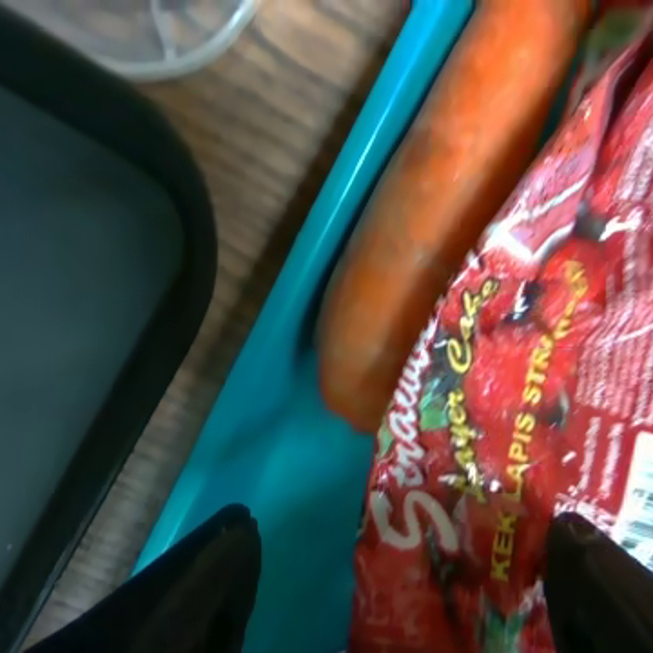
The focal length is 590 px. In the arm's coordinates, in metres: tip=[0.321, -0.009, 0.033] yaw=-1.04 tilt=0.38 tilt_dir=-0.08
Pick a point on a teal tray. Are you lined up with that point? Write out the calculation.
Teal tray: at (276, 452)
Where the gripper would land: (398, 536)
Offset right in the picture: about -0.019 m
Offset up in the picture: about 0.002 m
Picture right, in the arm's axes = (cos(yaw), sin(yaw)) = (cos(-1.04), sin(-1.04)) = (0.506, -0.862)
Picture up, in the arm's axes = (-sin(yaw), cos(yaw)) = (0.862, 0.506)
Move = offset right * picture right + offset up * picture up = -0.019 * (0.506, -0.862) + 0.002 * (0.862, 0.506) = (-0.008, 0.017) m
Goal = tip + move = (0.321, -0.009) + (-0.008, 0.017) = (0.313, 0.008) m
Distance to move = sqrt((-0.008)^2 + 0.017^2) = 0.019 m
Lined up (within 0.02 m)? 0.019 < 0.02, so yes
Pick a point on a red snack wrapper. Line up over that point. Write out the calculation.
Red snack wrapper: at (619, 327)
Where the gripper would land: (398, 536)
Offset right in the picture: about 0.042 m
Offset up in the picture: about 0.032 m
Picture right, in the arm's axes = (cos(yaw), sin(yaw)) = (cos(-1.04), sin(-1.04)) = (0.506, -0.862)
Picture up, in the arm's axes = (-sin(yaw), cos(yaw)) = (0.862, 0.506)
Move = offset right * picture right + offset up * picture up = 0.042 * (0.506, -0.862) + 0.032 * (0.862, 0.506) = (0.049, -0.020) m
Goal = tip + move = (0.321, -0.009) + (0.049, -0.020) = (0.370, -0.029) m
Distance to move = sqrt(0.049^2 + (-0.020)^2) = 0.053 m
Already lined up (within 0.02 m)? 0.053 >= 0.02, so no
